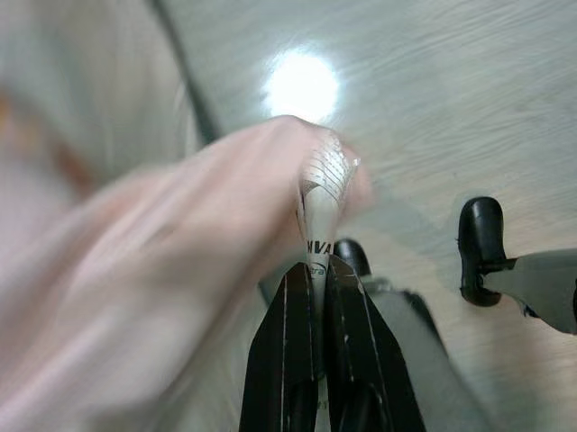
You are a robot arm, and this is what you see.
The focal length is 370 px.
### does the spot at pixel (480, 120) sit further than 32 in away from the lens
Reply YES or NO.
NO

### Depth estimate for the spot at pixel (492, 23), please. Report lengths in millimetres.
594 mm

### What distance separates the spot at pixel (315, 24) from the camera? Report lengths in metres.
0.617 m

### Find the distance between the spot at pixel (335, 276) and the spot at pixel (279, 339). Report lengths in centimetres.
2.5 cm

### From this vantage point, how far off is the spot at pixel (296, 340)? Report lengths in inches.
2.9 in

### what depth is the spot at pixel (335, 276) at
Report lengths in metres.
0.092 m

